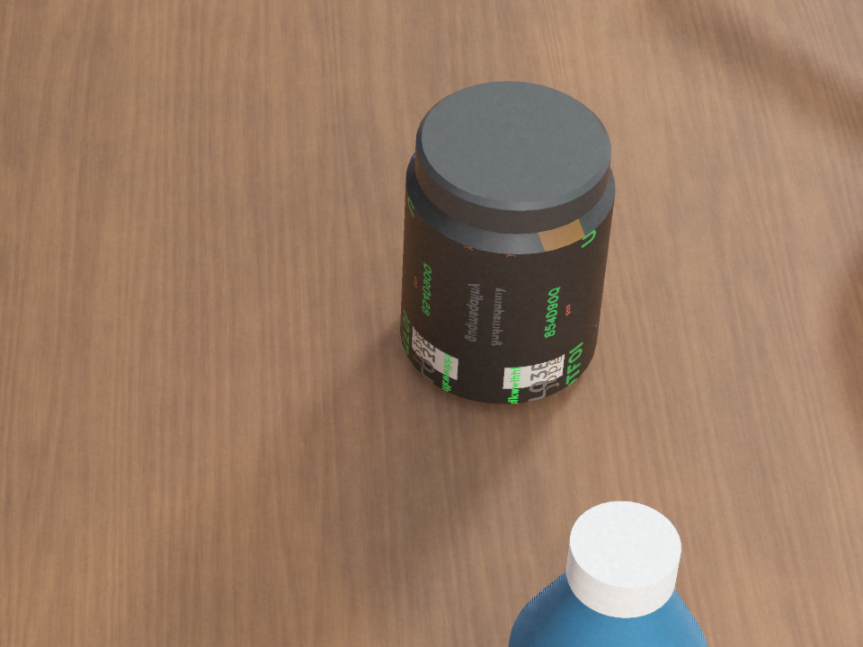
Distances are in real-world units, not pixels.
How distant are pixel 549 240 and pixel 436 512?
0.11 m

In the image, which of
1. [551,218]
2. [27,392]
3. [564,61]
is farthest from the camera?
[564,61]

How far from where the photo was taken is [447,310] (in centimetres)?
85.0

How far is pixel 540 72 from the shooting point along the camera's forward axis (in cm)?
102.3

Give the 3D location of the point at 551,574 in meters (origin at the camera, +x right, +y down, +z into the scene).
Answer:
(0.042, 0.089, 0.826)

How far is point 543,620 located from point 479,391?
230 mm

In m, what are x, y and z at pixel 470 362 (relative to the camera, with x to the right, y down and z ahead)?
(0.014, 0.014, 0.862)

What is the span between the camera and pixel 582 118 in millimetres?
842

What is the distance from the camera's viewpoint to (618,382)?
89.4 cm

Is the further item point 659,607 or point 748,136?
point 748,136

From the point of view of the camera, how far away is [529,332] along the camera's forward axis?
849mm

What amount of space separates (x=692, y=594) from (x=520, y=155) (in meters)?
0.17

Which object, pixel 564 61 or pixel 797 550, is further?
pixel 564 61

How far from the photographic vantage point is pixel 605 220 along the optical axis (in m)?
0.84

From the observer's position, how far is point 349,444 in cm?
86.6

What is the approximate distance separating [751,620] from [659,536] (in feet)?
0.64

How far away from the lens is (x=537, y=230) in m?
0.82
